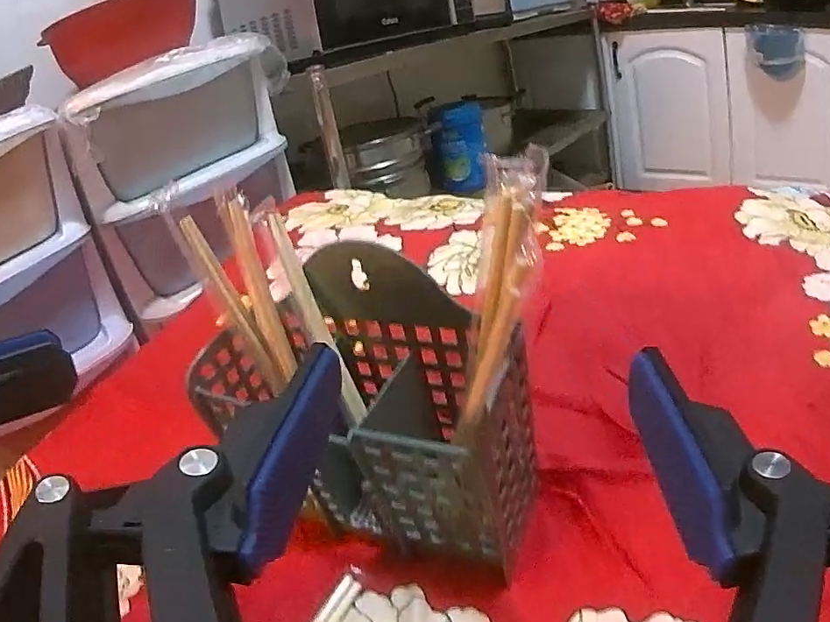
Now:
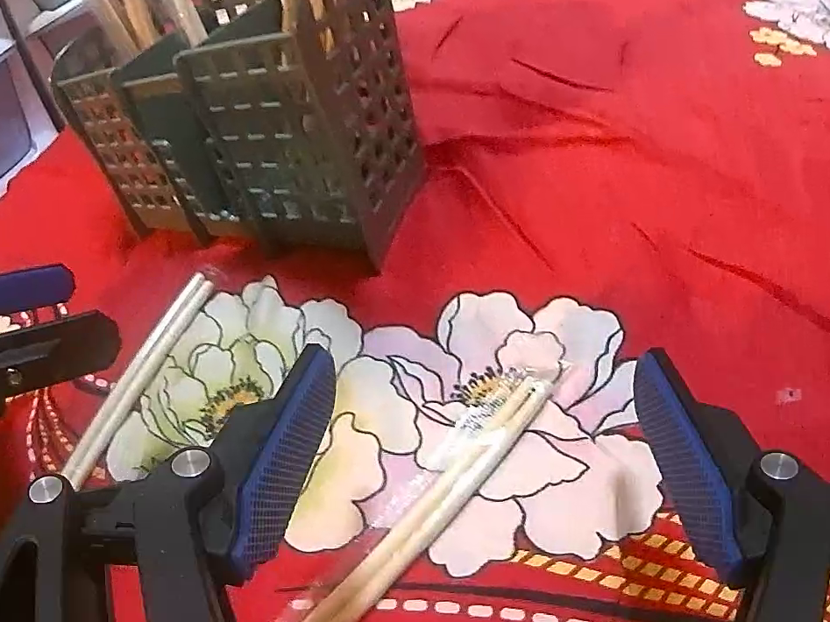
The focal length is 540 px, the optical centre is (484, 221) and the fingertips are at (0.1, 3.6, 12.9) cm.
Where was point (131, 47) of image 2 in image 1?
[267, 365]
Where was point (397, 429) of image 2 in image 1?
out of view
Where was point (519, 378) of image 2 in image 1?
out of view
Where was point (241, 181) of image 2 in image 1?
[393, 514]
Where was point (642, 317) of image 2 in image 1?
out of view
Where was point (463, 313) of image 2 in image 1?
out of view
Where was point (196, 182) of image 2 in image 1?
[339, 497]
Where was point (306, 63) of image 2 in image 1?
[477, 468]
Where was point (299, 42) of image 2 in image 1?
[474, 457]
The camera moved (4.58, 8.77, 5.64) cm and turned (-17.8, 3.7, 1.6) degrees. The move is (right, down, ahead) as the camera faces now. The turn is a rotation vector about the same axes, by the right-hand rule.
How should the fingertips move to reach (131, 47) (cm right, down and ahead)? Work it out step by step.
In image 1: (267, 365)
Lens distortion: too large to triangulate
Depth by eye ≈ 23.3 cm
Right of the camera ≈ -19.0 cm
Down from the camera ≈ -9.3 cm
From the fingertips = (right, down, depth) - fingertips = (-19.0, -9.3, 23.3) - (0.1, 3.6, 12.9) = (-19.1, -12.9, 10.4) cm
Would the fingertips close on that exact spot? no
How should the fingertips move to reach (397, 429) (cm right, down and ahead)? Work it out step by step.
In image 1: out of view, so can't triangulate
Depth by eye ≈ 16.6 cm
Right of the camera ≈ -2.8 cm
Down from the camera ≈ 6.8 cm
From the fingertips = (right, down, depth) - fingertips = (-2.8, 6.8, 16.6) - (0.1, 3.6, 12.9) = (-2.9, 3.2, 3.7) cm
Would the fingertips close on that exact spot? no
